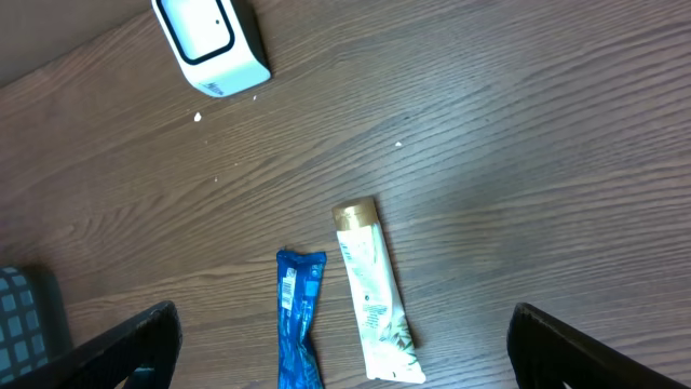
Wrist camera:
[request] Would moving the gripper ahead by 700 mm carry its fingertips past the packet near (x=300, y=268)?
A) No B) Yes
[reply] B
[request] In the frame, is the white tube left or right of the gripper jaws?
A) right B) left
[reply] A
[request] Should the robot shift its gripper right or left to close the space between the gripper and the packet?
A) left B) right
[reply] A
